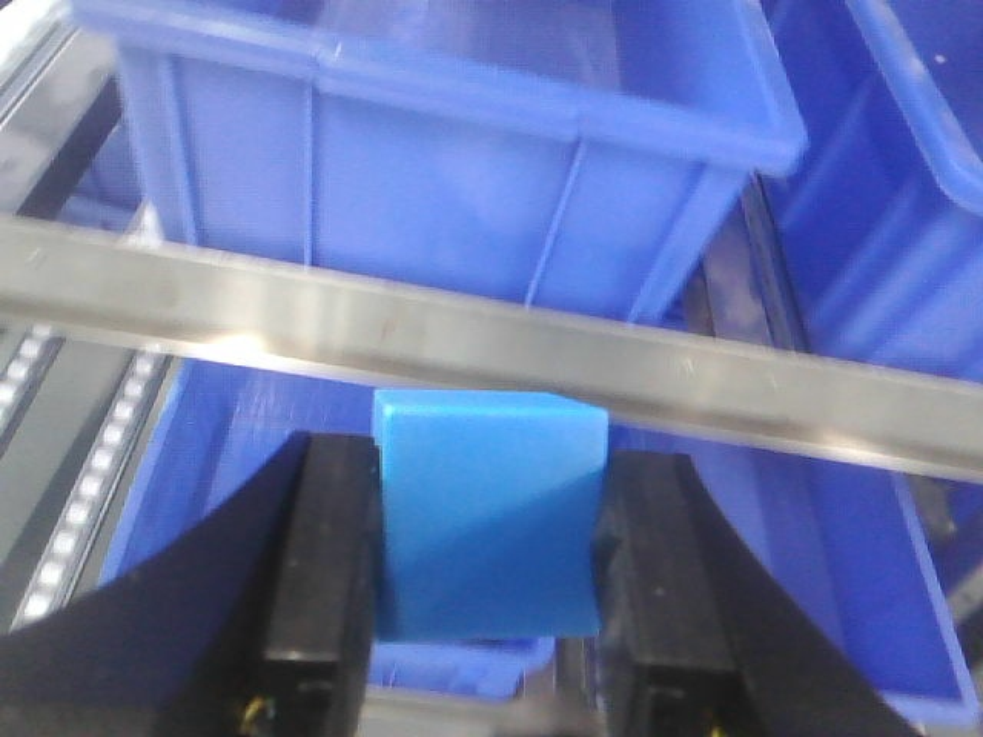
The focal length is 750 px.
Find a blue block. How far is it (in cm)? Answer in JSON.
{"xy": [490, 515], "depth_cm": 11.5}
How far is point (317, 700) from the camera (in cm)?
7.7
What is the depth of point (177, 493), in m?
0.819
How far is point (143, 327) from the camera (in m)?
0.468
